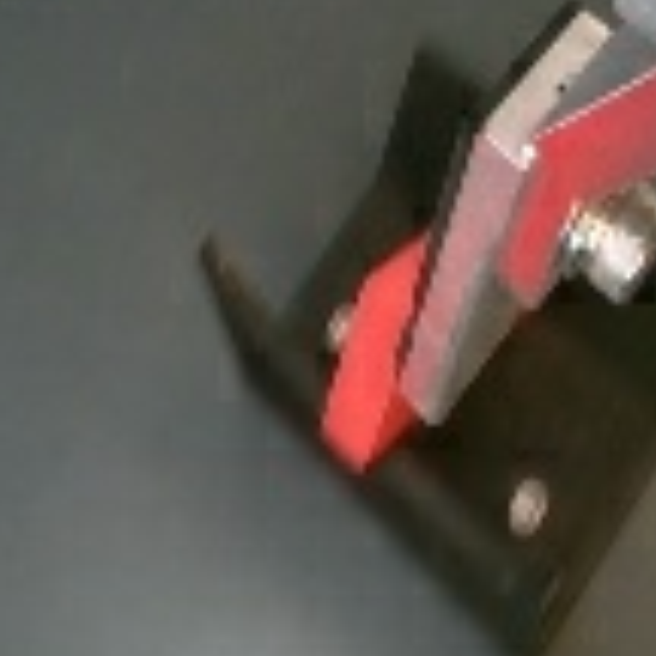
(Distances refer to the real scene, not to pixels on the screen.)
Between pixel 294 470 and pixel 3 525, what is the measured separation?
11.0 centimetres

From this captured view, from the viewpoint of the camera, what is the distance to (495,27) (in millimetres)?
387

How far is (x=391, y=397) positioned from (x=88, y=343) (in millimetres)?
153

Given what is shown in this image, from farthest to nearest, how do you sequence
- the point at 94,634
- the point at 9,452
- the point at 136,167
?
the point at 136,167
the point at 9,452
the point at 94,634

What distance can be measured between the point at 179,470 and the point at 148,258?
2.70 inches

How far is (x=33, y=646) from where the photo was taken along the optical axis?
0.325 metres

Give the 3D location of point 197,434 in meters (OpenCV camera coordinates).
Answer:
(-0.048, 0.029, 0.345)

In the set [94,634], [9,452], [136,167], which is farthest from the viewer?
[136,167]

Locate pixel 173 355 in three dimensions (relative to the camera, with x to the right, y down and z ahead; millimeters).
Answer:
(-59, 8, 356)

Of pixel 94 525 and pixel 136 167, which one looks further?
pixel 136 167

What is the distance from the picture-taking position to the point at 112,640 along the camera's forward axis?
32.3cm

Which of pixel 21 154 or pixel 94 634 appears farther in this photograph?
pixel 21 154

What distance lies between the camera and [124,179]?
38.4 centimetres

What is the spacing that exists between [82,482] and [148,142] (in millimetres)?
112

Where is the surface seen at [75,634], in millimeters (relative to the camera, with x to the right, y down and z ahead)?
(-88, 81, 325)

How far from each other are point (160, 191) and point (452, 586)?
0.165 m

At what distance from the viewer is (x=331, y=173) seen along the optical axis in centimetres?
37.4

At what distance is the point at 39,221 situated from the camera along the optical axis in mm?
383

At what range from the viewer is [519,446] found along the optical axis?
32.4cm

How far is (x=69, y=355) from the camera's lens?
361 mm

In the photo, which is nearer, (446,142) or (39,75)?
(446,142)

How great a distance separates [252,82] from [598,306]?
15.2cm

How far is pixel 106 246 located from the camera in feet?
1.229
